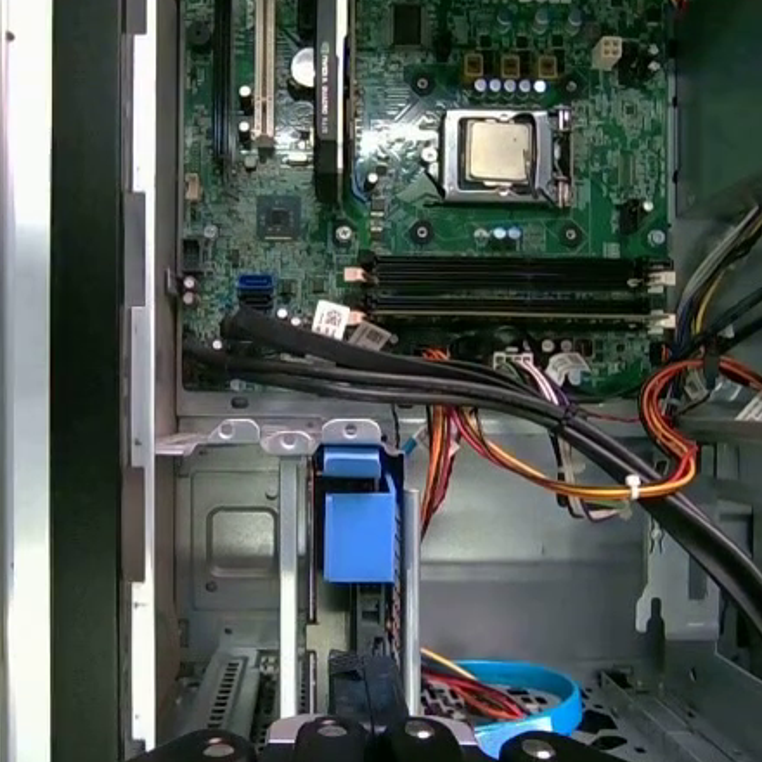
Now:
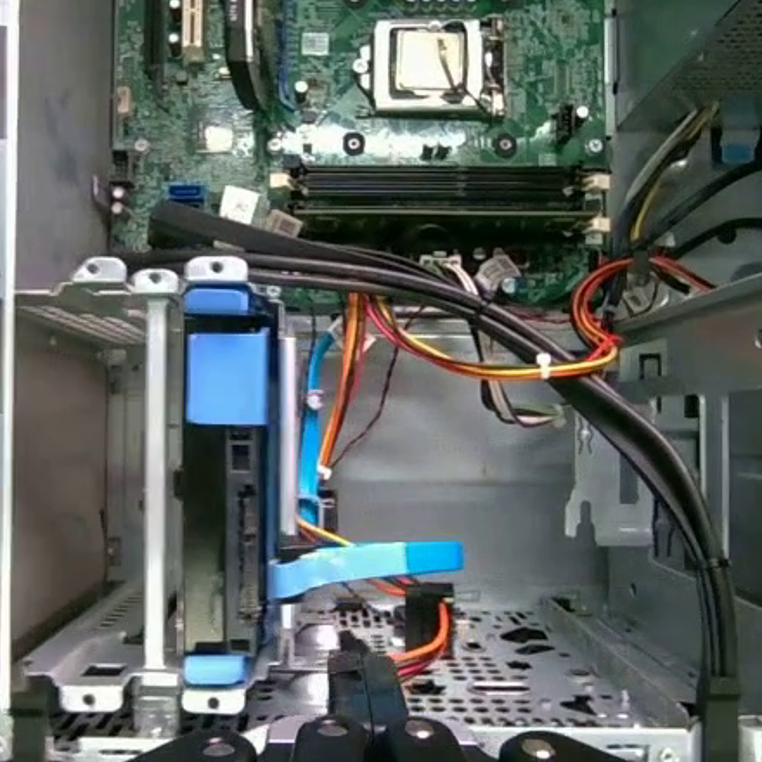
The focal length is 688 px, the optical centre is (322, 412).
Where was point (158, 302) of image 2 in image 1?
[290, 461]
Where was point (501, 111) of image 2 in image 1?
[567, 202]
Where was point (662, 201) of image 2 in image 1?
[722, 291]
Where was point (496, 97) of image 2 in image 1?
[562, 188]
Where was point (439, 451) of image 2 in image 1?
[500, 531]
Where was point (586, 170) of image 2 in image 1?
[651, 264]
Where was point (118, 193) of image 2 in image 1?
[189, 282]
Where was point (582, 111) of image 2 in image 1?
[648, 206]
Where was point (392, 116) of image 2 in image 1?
[460, 206]
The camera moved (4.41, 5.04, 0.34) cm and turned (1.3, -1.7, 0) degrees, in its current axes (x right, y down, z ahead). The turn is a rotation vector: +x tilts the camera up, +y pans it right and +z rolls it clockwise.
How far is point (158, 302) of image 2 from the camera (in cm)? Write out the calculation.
Match in image 1: (290, 461)
Lens distortion: small
Corrected for the turn = (290, 461) rotated by (-1.3, 1.7, 0) degrees = (310, 477)
Parallax in y = 477 − 302 = 175 px
Pixels from centre = 477 − 412 = 65 px
Depth = (focal length × move down − pixels from centre × move ahead) / parallax = (688 × 5.04 − 65 × 0.34) / 175 = (3467.52 − 22.1) / 175 = 3445.42 / 175 = 19.7 cm
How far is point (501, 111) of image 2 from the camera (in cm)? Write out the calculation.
Match in image 1: (567, 202)
Lens distortion: small
Corrected for the turn = (567, 202) rotated by (-1.3, 1.7, 0) degrees = (589, 217)
Parallax in y = 217 − 111 = 106 px
Pixels from centre = 217 − 412 = -195 px
Depth = (focal length × move down − pixels from centre × move ahead) / parallax = (688 × 5.04 − (-195) × 0.34) / 106 = (3467.52 − (-66.3)) / 106 = 3533.82 / 106 = 33.3 cm
